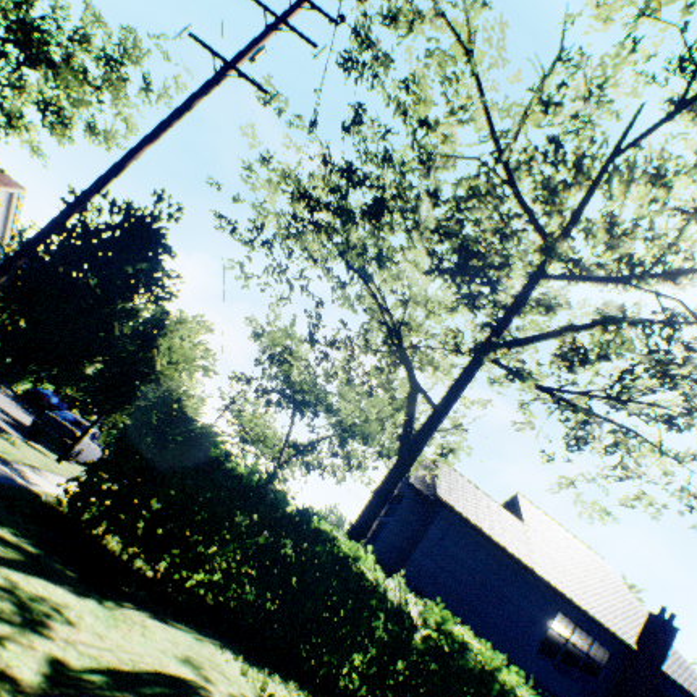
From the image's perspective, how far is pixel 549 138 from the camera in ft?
33.7

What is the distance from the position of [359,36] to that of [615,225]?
620 centimetres

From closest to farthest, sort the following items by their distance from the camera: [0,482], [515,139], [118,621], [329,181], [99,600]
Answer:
[118,621] → [99,600] → [0,482] → [515,139] → [329,181]

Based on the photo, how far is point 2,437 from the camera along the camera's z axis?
13.1 meters

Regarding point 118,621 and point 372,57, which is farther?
point 372,57

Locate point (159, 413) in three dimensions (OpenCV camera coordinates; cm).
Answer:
(-395, 138, 1043)

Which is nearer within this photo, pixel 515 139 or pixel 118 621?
pixel 118 621

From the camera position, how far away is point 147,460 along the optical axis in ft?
33.2

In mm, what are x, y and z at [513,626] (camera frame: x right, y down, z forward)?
(6569, 11194, 20198)

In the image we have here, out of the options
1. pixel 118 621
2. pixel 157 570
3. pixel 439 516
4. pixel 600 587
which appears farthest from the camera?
pixel 600 587

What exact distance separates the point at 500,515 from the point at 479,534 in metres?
2.90

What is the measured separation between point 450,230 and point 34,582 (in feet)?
32.0

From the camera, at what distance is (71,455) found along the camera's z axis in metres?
18.5

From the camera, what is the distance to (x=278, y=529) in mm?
10120

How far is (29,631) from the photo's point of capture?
435 centimetres

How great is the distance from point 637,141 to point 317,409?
4366 centimetres

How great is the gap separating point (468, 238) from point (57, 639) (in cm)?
1076

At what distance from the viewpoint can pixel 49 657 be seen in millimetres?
4125

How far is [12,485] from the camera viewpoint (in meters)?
9.02

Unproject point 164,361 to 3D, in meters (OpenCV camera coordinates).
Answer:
(-6.11, 0.49, 16.72)

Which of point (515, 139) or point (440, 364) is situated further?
point (440, 364)

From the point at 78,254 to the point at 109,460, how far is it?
4457 millimetres

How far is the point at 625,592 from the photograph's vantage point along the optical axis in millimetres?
25320
